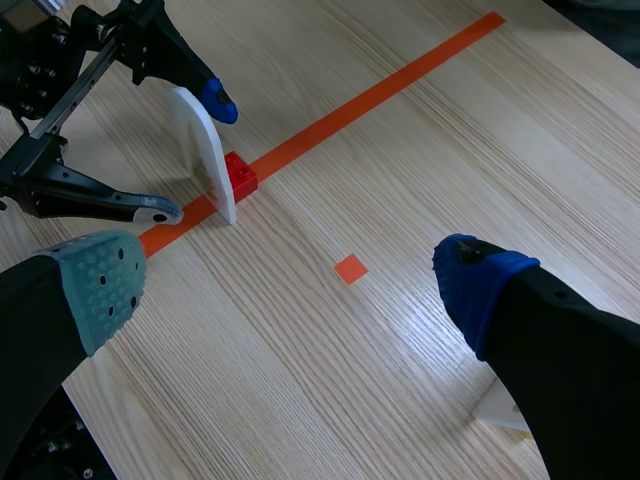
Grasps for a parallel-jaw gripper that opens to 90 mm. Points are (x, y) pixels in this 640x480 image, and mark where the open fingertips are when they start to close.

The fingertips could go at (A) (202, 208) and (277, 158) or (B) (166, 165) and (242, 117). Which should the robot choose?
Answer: B

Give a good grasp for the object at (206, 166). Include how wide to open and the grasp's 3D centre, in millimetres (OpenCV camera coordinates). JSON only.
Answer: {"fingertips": [[153, 104], [245, 179]], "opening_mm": 84, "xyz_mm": [-81, -62, 248]}

